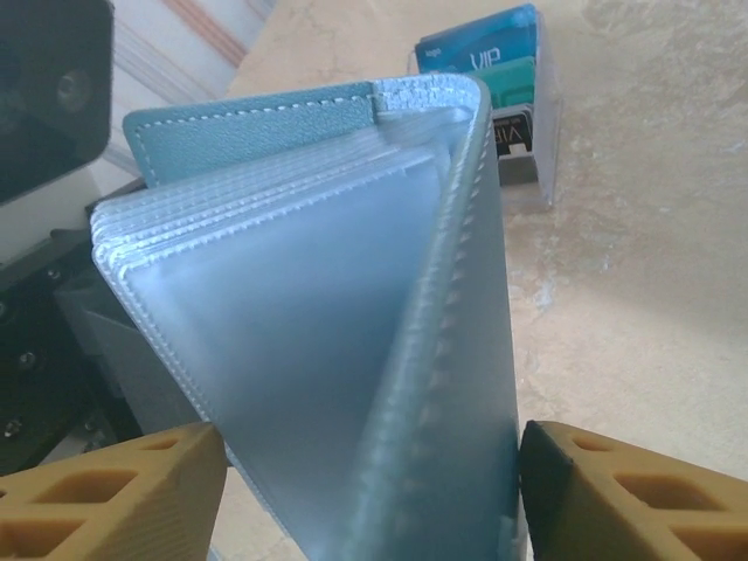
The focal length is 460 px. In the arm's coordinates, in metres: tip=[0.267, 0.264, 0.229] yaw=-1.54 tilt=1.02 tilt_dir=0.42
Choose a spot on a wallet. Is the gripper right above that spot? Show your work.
Wallet: pixel (305, 260)
Going straight down, the gripper lands at: (573, 476)
Gap right in the image ≈ 0.005 m, ignoring height (the point only appears left of the landing spot because of the viewpoint)
Gap up in the image ≈ 0.027 m
Image right, in the arm's axes = (cos(yaw), sin(yaw)) = (cos(-1.54), sin(-1.54)) = (0.031, -1.000)
Image up, in the arm's axes = (-sin(yaw), cos(yaw)) = (1.000, 0.031)
Move = gap right × image right + gap up × image up = 0.005 × (0.031, -1.000) + 0.027 × (1.000, 0.031) = (0.027, -0.004) m
New position = tip + move = (0.267, 0.264) + (0.027, -0.004) = (0.294, 0.260) m
Distance to move = √(0.027² + (-0.004)²) = 0.027 m
Lined up (within 0.02 m)? 0.027 ≥ 0.02, so no
